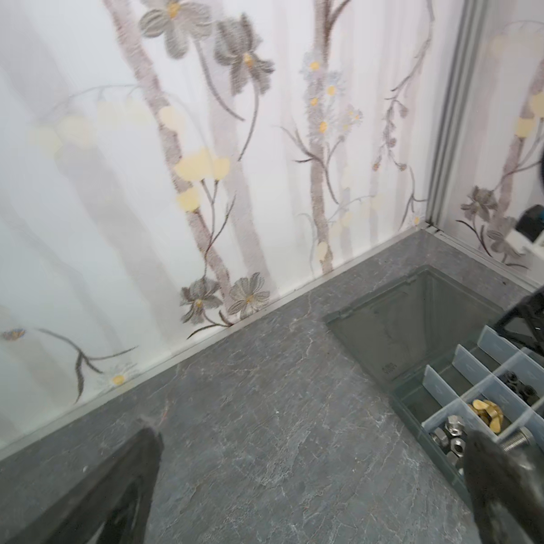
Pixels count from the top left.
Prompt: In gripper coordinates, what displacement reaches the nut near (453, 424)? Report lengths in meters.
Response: In gripper coordinates, the offset from the fingertips to the nut near (453, 424) is 0.215m to the right, 0.309m down and 0.243m forward.

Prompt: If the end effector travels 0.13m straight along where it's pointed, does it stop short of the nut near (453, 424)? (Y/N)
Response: Y

